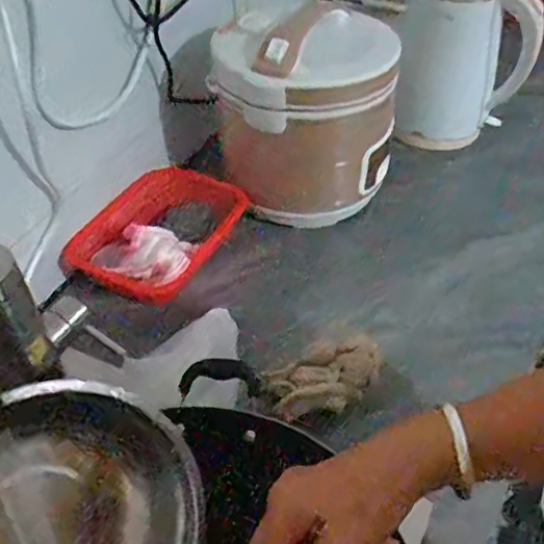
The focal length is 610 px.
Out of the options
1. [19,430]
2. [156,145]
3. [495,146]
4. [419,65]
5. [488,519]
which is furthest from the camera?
[419,65]

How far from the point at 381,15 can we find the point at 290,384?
2.472 feet

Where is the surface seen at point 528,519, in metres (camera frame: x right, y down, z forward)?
(0.167, 0.161, 0.390)

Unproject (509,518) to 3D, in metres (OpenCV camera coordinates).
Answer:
(0.156, 0.162, 0.396)

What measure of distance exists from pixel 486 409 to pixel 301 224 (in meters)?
0.432

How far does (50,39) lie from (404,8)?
64.1 centimetres

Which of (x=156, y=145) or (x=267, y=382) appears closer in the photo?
(x=267, y=382)

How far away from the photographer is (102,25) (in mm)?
645

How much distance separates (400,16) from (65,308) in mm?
772

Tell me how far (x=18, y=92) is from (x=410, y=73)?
0.779m

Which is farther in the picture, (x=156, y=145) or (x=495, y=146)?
(x=495, y=146)

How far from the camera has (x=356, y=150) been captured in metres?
0.767

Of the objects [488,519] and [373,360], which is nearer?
[488,519]

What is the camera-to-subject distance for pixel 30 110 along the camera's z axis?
59.7 cm

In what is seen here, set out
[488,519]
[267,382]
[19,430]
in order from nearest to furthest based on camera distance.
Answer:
[488,519] < [19,430] < [267,382]

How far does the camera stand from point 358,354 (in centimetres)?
60.7

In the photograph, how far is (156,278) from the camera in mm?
672

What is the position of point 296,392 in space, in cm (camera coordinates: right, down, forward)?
(2.4, 11.6, 58.3)

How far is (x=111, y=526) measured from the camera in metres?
0.447

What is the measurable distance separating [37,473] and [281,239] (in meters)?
0.434

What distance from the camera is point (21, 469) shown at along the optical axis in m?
0.441

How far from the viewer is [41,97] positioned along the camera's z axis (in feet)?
1.968

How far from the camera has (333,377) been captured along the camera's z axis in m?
0.592
